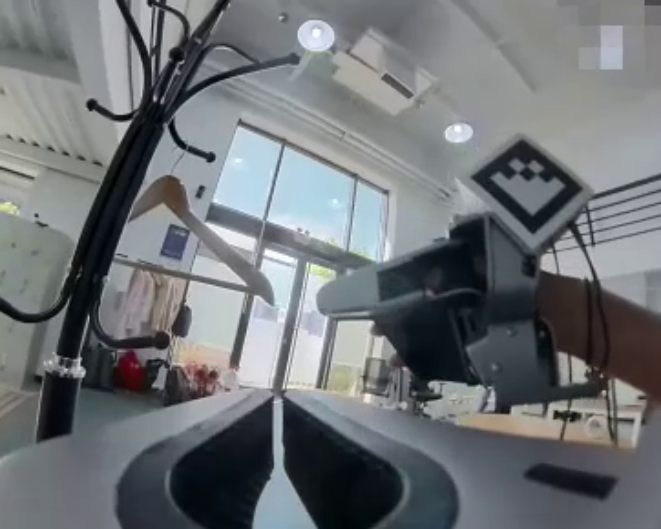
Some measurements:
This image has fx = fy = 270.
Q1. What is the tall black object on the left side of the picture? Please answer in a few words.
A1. A black coat stand

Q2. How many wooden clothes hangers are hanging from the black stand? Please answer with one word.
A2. One

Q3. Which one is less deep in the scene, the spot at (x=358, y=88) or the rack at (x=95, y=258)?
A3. rack at (x=95, y=258)

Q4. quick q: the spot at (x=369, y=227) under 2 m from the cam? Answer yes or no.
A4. no

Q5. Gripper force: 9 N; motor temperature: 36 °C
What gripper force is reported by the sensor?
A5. The reported gripper force is 9 N.

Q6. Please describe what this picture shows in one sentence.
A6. The picture shows a bright indoor space with tall windows and glass doors, in which a person's arm is beside a gripper device bearing a black-and-white marker, near a coat stand holding a wooden hanger.

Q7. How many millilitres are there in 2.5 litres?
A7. There are 2,500 millilitres in 2.5 litres.

